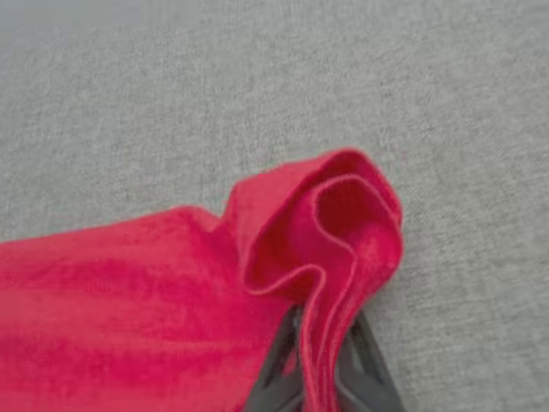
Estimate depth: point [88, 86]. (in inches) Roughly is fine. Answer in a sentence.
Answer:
Point [88, 86] lies at roughly 8 in from the camera.
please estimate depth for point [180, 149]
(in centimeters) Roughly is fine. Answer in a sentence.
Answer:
Point [180, 149] sits 16 cm from the camera.
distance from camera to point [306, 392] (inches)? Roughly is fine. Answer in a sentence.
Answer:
Point [306, 392] has a depth from the camera of 3 in.
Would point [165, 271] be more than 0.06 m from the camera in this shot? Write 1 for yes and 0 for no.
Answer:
1
